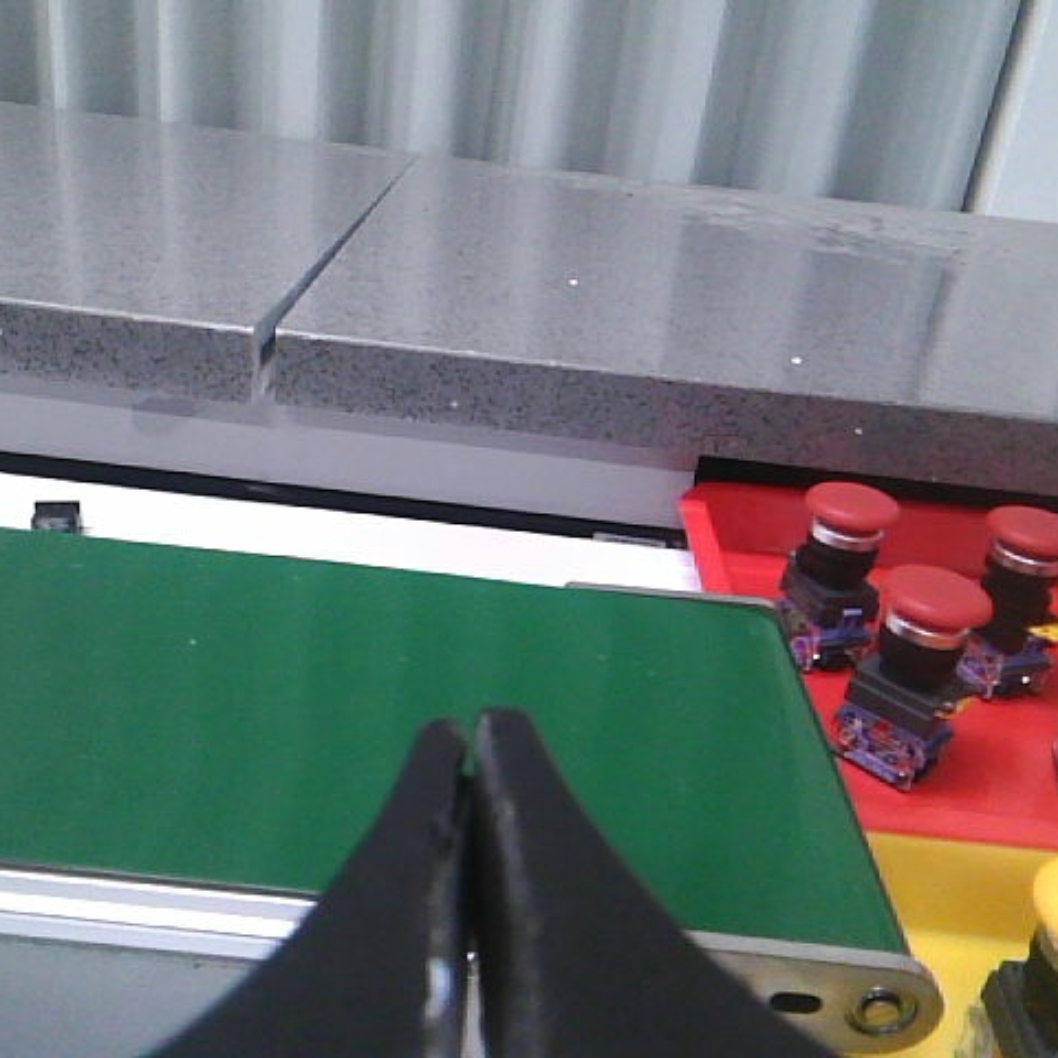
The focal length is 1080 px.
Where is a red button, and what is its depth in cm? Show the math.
Position in the image: (854, 508)
Endpoints: (807, 492), (894, 522)
Size in pixels = √((894 − 807)² + (522 − 492)²) = 92 px
Real size ≈ 3.5 cm
Depth = focal length × real size / size in pixels = 1080 × 3.5 / 92 = 41.1 cm
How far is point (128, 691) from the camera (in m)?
0.304
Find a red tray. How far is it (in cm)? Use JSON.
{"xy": [990, 792], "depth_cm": 40.5}
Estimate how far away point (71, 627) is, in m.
0.330
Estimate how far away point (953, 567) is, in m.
0.551
